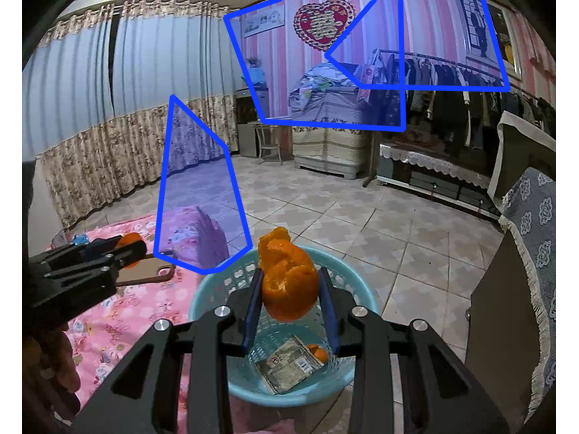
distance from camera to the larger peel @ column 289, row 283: 10 cm
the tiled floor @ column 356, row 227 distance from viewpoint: 128 cm
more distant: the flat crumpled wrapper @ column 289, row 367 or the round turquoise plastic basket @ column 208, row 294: the flat crumpled wrapper
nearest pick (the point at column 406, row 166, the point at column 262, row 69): the point at column 406, row 166
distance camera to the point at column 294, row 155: 226 cm
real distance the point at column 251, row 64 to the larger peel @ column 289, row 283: 324 cm
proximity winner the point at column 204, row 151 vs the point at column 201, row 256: the point at column 201, row 256
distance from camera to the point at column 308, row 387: 31 cm
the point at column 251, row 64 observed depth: 233 cm
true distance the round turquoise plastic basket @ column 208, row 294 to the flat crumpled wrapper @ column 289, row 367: 24 cm
